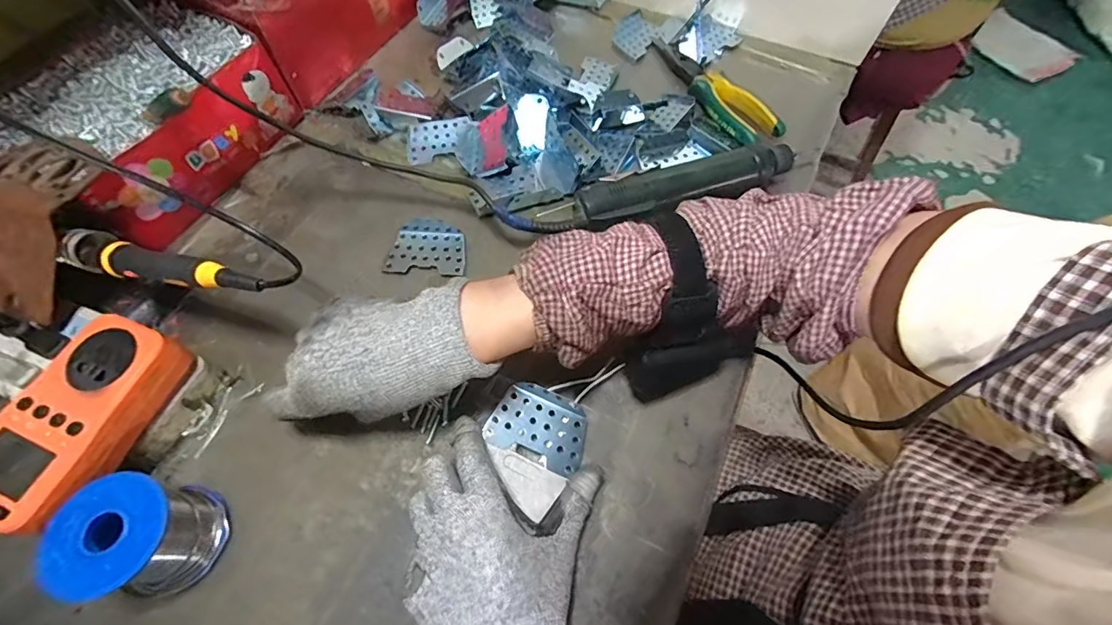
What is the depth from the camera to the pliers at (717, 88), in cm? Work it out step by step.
Edges: (653, 40), (773, 138)
True span across the view ≈ 17.0 cm
Span in pixels = √((773 - 653)² + (138 - 40)²) = 155 px
Focal length ≈ 470 px
Depth = focal length × true span / span in pixels = 470 × 17.0 / 155 = 51.5 cm
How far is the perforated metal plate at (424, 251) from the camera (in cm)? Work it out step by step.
Edges: (385, 260), (466, 260)
True span across the view ≈ 7.3 cm
Span in pixels = 466 - 385 = 81 px
Depth = focal length × true span / span in pixels = 470 × 7.3 / 81 = 42.4 cm
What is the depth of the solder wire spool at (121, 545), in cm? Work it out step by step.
Edges: (37, 545), (231, 529)
True span across the view ≈ 11.7 cm
Span in pixels = √((231 - 37)² + (545 - 529)²) = 195 px
Depth = focal length × true span / span in pixels = 470 × 11.7 / 195 = 28.2 cm
